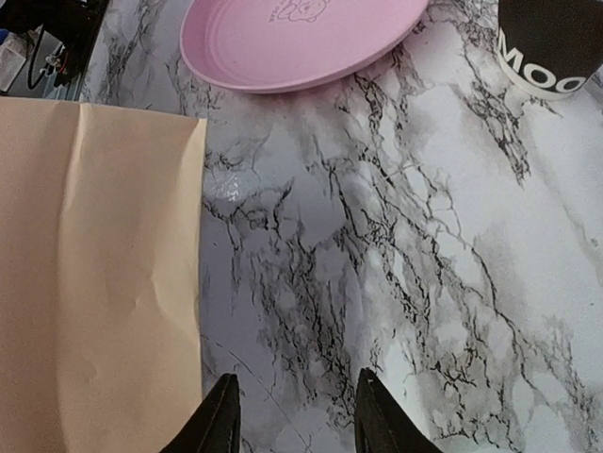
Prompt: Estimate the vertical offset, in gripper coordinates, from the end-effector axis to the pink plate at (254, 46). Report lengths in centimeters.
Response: 11.2 up

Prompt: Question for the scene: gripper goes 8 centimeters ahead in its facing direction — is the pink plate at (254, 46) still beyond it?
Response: yes

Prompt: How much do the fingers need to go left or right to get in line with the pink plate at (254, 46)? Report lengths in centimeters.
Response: 3.0 to the left

